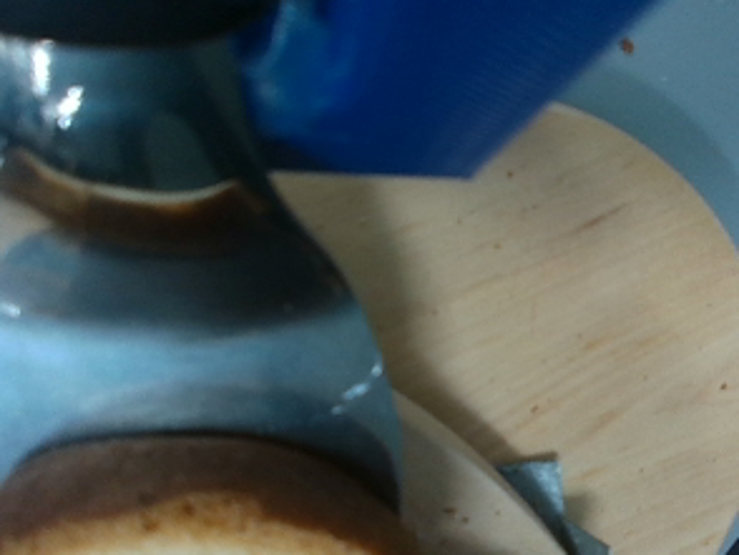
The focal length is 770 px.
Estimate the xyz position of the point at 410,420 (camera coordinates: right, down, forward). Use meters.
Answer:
(0.005, 0.018, 0.098)

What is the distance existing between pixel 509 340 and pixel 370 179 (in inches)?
1.27

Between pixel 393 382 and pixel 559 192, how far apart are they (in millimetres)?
38

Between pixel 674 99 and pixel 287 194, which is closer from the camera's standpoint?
pixel 287 194

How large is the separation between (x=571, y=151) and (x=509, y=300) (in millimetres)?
24

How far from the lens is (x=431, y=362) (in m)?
0.115

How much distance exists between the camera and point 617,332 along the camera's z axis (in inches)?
4.70

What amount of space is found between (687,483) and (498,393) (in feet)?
0.123

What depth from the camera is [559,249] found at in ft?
0.378

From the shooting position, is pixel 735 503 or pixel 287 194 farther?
pixel 735 503

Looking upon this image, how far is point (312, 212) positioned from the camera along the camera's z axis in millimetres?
108

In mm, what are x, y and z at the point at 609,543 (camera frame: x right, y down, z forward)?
(39, 44, 126)

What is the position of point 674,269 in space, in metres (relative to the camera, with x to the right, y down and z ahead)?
(0.048, -0.001, 0.119)

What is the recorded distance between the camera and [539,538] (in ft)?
0.334

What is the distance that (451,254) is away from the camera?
0.369ft

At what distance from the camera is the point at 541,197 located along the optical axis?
0.113 meters

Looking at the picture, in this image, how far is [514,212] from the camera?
113 mm

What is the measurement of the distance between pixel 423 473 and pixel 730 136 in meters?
0.083

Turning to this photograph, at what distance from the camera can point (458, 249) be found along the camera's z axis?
11.2cm
